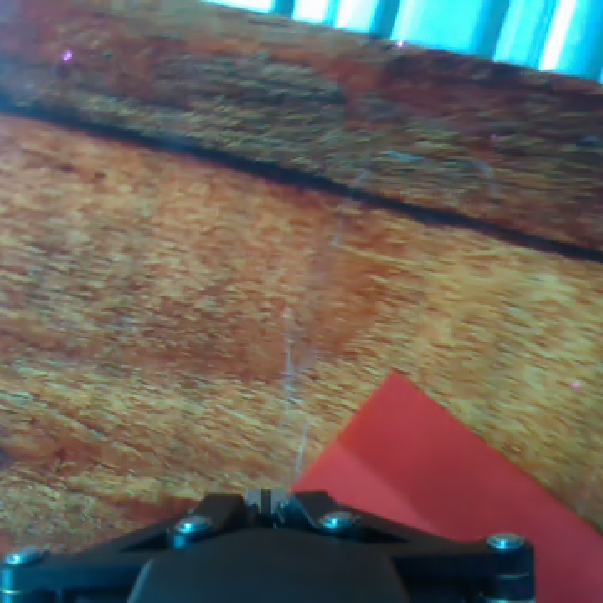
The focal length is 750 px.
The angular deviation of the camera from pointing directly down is 14 deg.
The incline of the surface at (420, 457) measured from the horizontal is 2 deg.
